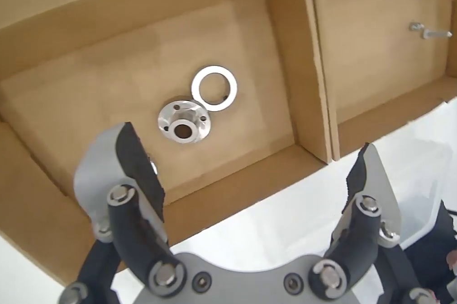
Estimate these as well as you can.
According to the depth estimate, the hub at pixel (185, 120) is 21.9cm from the camera.
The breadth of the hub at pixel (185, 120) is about 5.5cm.
